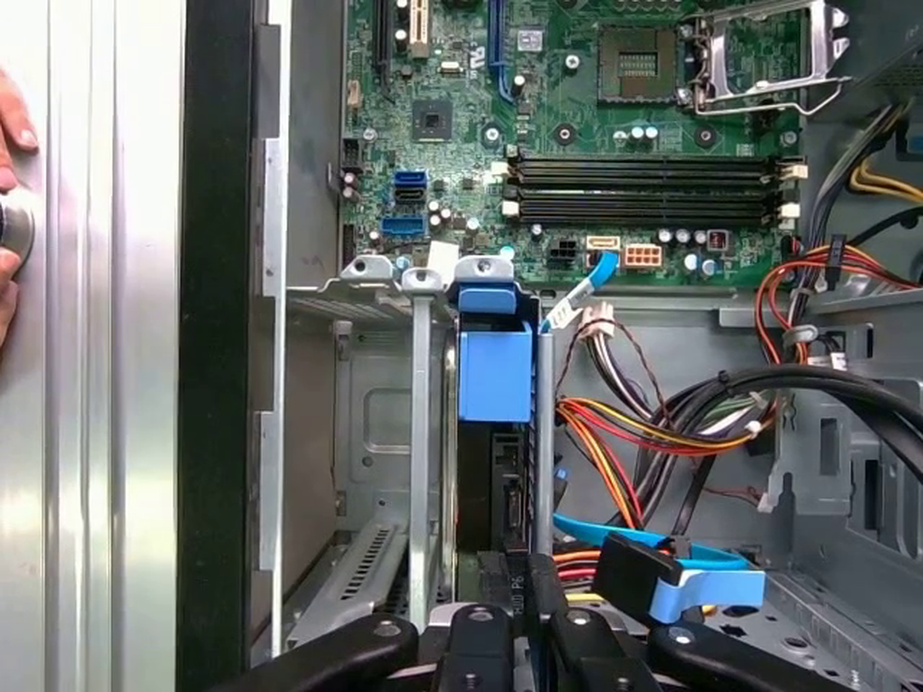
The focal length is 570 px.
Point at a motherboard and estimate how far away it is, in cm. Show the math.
Location: (530, 133)
Endpoints: (342, 143), (799, 143)
Size in pixels = 799 − 342 = 457 px
Real size ≈ 24.5 cm
Distance from the camera = focal length × real size / size in pixels = 570 × 24.5 / 457 = 30.6 cm
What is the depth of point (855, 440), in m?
0.30
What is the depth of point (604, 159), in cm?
30.2
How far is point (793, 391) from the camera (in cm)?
26.2
